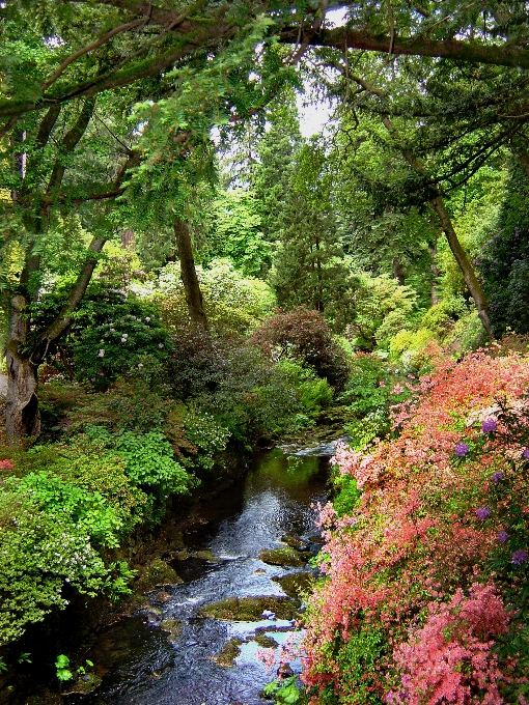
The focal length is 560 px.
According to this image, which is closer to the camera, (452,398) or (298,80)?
(298,80)

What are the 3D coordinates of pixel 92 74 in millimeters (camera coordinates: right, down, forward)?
(-1912, -3102, 6238)

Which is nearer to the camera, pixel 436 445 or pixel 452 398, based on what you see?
pixel 436 445

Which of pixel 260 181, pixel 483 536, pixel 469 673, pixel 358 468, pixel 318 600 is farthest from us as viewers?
pixel 260 181

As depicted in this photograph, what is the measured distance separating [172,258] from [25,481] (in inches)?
867

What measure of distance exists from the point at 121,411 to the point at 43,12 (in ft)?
15.9

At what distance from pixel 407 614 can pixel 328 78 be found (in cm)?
766

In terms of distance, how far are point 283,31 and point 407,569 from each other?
11.6 ft

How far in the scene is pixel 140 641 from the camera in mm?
5398

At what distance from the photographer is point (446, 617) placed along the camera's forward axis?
10.0ft

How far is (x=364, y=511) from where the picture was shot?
4914 mm

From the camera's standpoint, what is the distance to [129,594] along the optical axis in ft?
20.2

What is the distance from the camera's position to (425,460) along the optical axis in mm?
4547

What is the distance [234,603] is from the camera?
6039 millimetres

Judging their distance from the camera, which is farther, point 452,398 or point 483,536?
point 452,398

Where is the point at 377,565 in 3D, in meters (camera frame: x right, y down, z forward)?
(0.82, 1.55, 4.07)

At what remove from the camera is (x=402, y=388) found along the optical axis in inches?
273

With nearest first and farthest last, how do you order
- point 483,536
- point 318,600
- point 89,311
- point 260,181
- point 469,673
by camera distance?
point 469,673 < point 483,536 < point 318,600 < point 89,311 < point 260,181

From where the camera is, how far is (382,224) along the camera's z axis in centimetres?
1228

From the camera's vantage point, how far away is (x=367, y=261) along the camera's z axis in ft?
82.2

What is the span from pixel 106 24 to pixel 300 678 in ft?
16.2

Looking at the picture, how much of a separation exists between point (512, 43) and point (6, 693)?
5788 millimetres

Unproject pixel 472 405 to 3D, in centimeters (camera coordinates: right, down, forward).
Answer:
(187, 48, 505)
